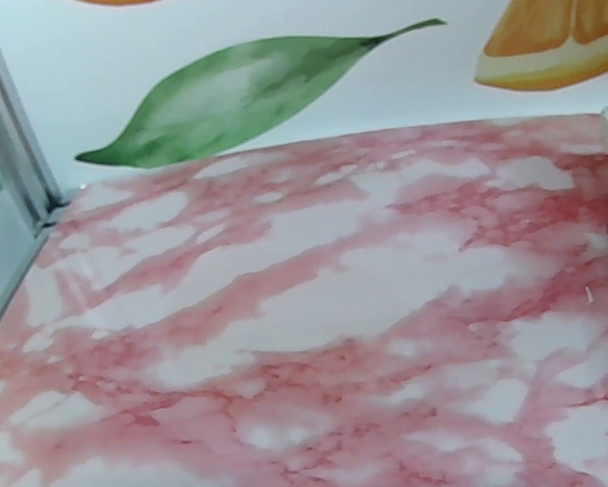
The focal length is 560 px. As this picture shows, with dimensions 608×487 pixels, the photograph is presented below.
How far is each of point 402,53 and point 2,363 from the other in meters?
0.34

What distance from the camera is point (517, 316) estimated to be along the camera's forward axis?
23.1 cm

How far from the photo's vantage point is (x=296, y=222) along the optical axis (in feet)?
1.06

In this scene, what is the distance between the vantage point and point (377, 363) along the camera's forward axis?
0.23 m

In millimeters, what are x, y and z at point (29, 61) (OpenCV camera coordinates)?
(-229, -160, 410)

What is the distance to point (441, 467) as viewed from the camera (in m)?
0.18

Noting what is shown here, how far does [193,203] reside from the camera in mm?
366

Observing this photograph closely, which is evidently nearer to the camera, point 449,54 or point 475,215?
point 475,215

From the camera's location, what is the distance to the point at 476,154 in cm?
34.5

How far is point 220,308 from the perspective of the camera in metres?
0.28

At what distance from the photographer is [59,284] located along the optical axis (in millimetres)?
328

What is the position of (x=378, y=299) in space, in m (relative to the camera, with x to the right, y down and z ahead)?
(0.034, 0.026, 0.258)

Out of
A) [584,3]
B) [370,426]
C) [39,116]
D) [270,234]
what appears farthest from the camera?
[39,116]

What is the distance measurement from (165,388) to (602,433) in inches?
7.21

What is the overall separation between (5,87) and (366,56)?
0.986 ft

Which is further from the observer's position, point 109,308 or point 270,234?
point 270,234

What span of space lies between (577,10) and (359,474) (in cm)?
36.0

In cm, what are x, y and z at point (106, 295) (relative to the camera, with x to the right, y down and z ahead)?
(-11.3, 2.7, 30.7)

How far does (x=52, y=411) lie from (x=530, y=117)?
0.36 metres

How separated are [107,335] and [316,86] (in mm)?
242

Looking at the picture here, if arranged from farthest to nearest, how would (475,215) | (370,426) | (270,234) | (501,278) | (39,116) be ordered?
(39,116) > (270,234) > (475,215) > (501,278) > (370,426)

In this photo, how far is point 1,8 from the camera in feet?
1.25

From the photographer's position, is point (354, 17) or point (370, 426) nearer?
point (370, 426)
